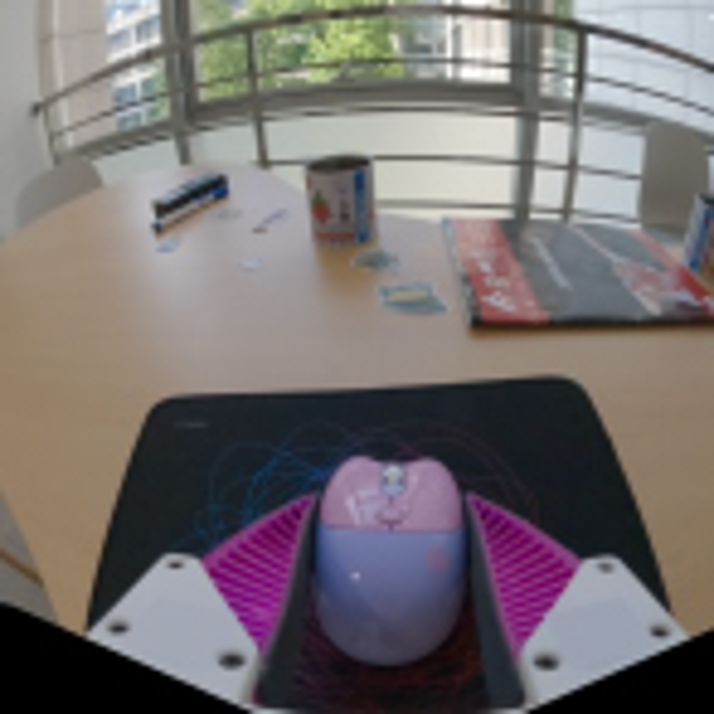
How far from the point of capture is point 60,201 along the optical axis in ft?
3.486

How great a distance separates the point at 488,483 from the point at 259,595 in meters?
0.154

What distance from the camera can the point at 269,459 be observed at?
238mm

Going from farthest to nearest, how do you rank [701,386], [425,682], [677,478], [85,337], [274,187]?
[274,187], [85,337], [701,386], [677,478], [425,682]

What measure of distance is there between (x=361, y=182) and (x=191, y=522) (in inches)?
13.58

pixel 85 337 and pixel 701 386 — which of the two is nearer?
pixel 701 386

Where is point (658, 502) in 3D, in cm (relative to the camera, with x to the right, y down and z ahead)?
(16.9, 8.5, 18.6)

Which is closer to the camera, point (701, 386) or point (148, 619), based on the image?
point (148, 619)

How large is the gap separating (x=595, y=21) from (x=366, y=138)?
3.703 ft

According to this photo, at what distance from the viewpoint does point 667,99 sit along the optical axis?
1.150 m

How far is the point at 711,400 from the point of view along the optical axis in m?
0.232

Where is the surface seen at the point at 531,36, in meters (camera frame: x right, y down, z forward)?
(0.649, -1.238, 1.179)

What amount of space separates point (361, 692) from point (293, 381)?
0.202m

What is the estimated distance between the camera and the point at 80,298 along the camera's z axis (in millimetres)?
417

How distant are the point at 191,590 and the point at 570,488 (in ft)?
0.642

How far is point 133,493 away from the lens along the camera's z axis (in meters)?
0.222

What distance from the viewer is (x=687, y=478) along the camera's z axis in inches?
7.57

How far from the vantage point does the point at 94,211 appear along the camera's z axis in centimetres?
69.9

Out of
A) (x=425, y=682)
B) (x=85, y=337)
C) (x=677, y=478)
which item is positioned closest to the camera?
(x=425, y=682)

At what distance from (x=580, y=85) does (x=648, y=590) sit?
1.722 m

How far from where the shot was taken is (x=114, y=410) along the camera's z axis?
27.8 centimetres

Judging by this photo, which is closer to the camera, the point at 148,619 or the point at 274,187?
the point at 148,619

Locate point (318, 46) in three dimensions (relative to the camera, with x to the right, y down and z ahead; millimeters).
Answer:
(-180, -1223, 1346)
